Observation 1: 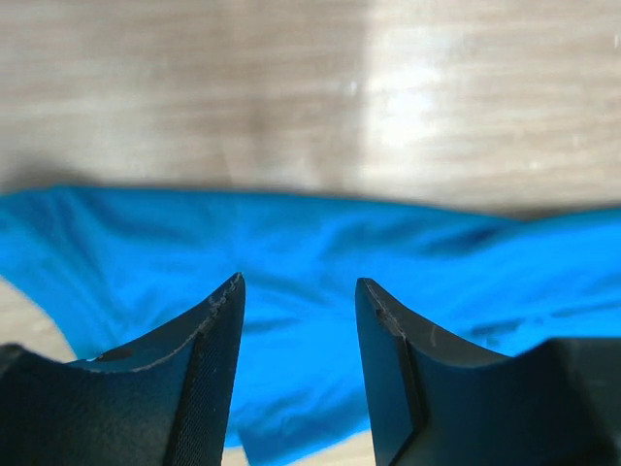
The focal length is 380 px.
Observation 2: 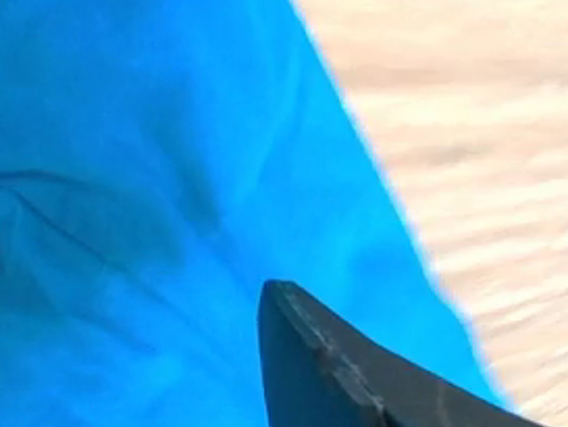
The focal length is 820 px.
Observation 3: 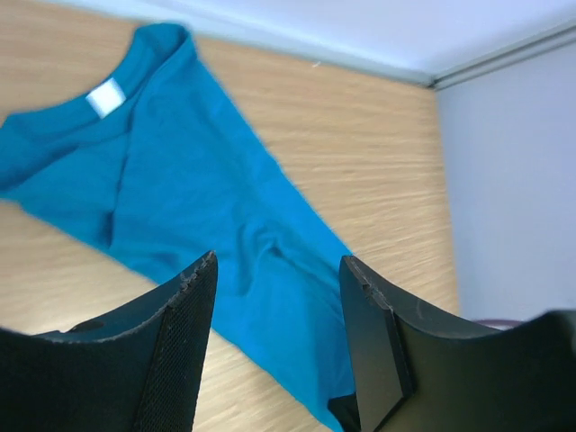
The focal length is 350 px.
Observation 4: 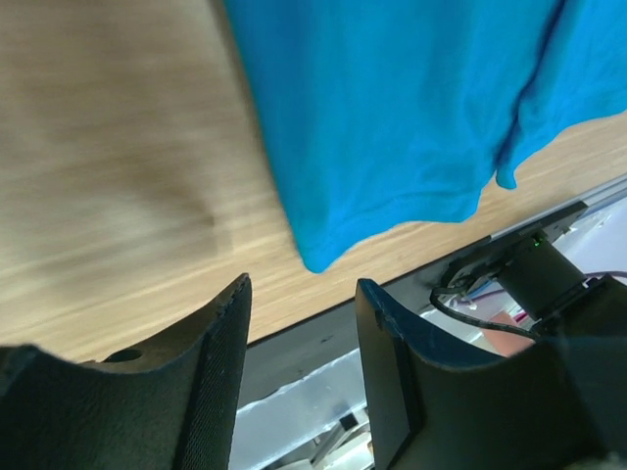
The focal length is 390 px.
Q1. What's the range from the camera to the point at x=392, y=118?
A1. approximately 14.4 centimetres

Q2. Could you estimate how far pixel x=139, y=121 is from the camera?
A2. approximately 9.7 centimetres

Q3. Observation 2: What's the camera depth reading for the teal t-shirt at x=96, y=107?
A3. approximately 15.1 centimetres

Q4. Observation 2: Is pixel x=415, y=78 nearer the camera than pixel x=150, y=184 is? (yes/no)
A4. no

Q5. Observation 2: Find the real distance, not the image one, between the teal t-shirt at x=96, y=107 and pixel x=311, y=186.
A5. approximately 6.4 centimetres

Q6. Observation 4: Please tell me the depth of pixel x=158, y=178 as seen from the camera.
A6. approximately 11.4 centimetres

